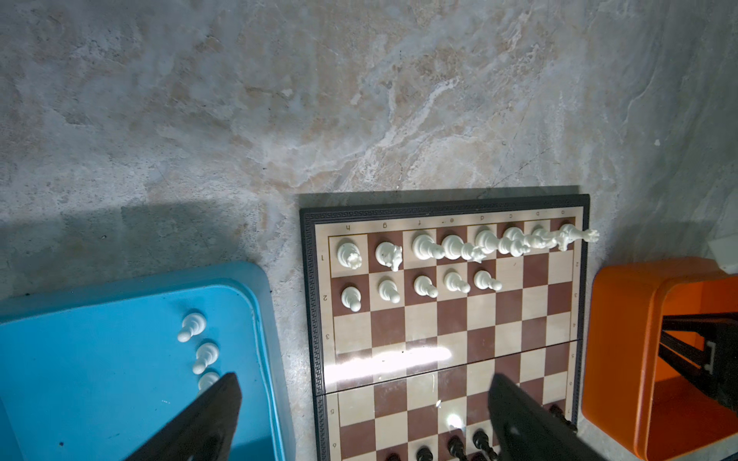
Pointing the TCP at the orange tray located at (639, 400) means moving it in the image down.
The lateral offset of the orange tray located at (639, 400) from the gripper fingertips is 27.8 cm right.
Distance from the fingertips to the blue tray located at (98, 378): 22.3 cm.
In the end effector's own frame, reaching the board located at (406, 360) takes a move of 4.0 cm right, 11.0 cm down and 10.0 cm forward.
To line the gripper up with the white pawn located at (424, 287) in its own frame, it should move 5.3 cm right and 4.7 cm down.
